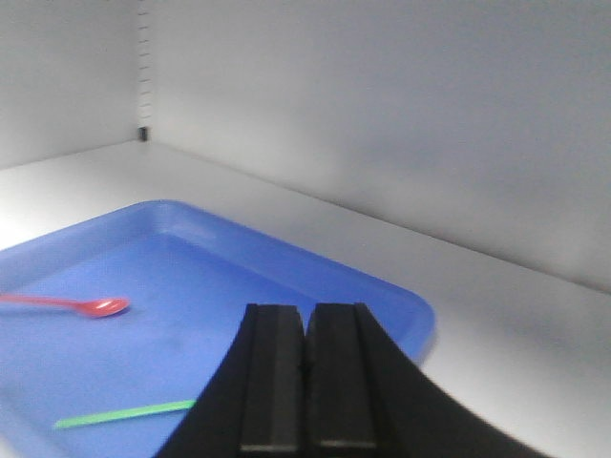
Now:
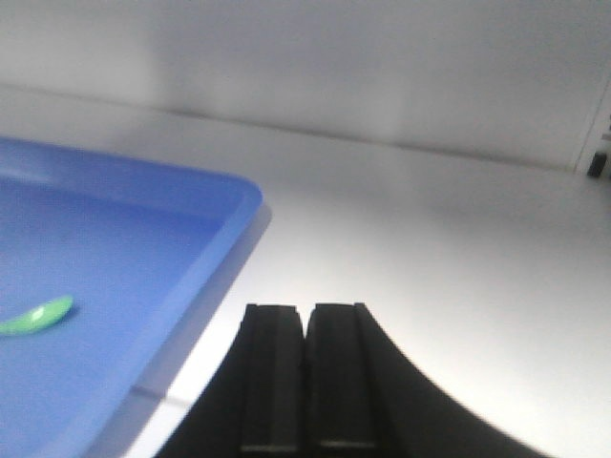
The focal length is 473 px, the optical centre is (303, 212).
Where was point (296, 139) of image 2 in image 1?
[462, 254]
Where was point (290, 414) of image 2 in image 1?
on the gripper
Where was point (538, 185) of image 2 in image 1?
out of view
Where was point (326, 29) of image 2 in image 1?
[512, 154]
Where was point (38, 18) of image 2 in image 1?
[247, 112]
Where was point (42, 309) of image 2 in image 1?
hidden
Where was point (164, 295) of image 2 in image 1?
hidden
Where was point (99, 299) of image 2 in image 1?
hidden
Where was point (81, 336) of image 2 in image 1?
hidden
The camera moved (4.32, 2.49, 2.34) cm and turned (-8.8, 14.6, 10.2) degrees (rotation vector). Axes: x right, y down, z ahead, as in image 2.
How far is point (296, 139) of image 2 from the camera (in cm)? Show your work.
Same point in image 1: (462, 254)
Lens distortion: small
Corrected for the turn = (462, 254) rotated by (8.8, -14.6, -10.2) degrees = (335, 164)
Disparity in x = 335 - 296 = 39 px
Pixels from centre = 335 - 303 = 32 px
Depth = (focal length * move right - pixels from centre * move ahead) / disparity = (473 * 4.32 - 32 * 2.34) / 39 = (2043.36 - 74.88) / 39 = 1968.48 / 39 = 50.5 cm
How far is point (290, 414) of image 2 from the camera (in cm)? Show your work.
Same point in image 1: it moves with the camera, so can't triangulate
Estimated depth ~ 7.7 cm
